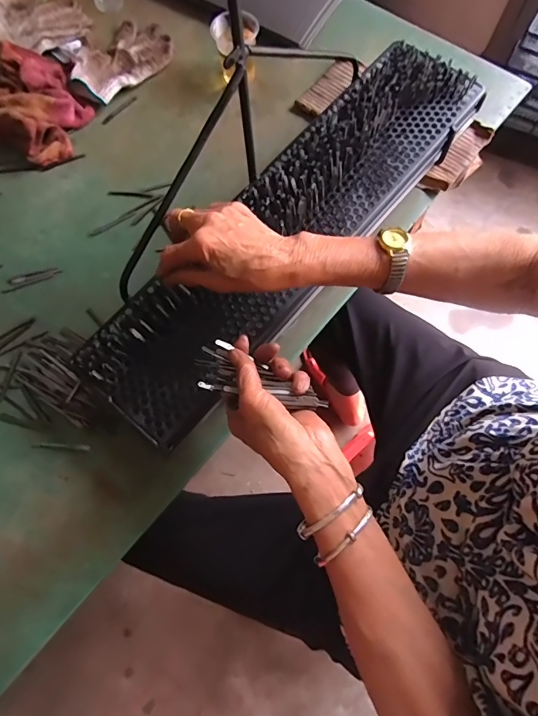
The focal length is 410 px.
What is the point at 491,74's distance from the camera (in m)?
0.65

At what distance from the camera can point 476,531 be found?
344 mm

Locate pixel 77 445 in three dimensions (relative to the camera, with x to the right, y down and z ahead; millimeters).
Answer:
(-219, 100, 474)

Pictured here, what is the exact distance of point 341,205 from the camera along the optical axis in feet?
1.64

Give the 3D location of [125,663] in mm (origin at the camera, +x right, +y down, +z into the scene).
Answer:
(-316, 671, 910)

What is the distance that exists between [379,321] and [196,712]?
897 mm

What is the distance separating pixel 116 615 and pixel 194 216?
3.102ft

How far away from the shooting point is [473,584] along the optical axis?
1.085ft

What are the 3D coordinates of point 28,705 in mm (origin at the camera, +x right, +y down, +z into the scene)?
(-496, 718, 855)

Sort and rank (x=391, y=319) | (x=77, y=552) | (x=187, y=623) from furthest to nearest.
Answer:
(x=187, y=623) → (x=391, y=319) → (x=77, y=552)

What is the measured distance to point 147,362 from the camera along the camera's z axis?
0.43 metres

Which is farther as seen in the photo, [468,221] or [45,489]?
[468,221]

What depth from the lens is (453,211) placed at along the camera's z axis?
1.31 m

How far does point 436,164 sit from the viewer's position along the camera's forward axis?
58.8cm

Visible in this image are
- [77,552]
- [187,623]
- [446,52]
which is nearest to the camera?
[77,552]

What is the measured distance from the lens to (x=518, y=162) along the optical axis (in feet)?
4.39

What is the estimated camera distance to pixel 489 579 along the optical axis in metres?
0.31

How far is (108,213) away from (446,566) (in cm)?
57.9

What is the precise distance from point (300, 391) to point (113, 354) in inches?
8.03

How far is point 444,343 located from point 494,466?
0.23 m

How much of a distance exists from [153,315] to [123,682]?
35.45 inches

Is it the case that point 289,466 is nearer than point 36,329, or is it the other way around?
point 289,466
